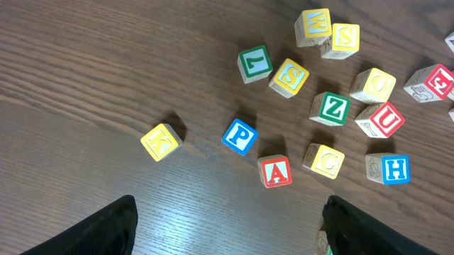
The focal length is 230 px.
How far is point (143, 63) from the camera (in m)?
0.275
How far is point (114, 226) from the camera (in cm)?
8.1
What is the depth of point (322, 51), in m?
0.274
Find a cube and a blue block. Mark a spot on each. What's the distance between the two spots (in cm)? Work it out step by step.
Cube: pixel (161, 141), depth ≈ 24.4 cm
Blue block: pixel (394, 163), depth ≈ 24.9 cm
Offset in the image plane ≈ 25.4 cm
Depth offset = 24.9 - 24.4 = 0.5 cm
Total distance = sqrt(offset in the image plane^2 + depth offset^2) = sqrt(25.4^2 + 0.5^2) = 25.4 cm
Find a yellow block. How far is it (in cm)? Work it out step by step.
Pixel: (328, 160)
Edges: (322, 174), (333, 149)
Apparent span = sqrt((333 - 322)^2 + (174 - 149)^2) = 27 px
Real span ≈ 2.9 cm
Distance from the camera = focal length * real span / apparent span = 230 * 2.9 / 27 = 24.7 cm
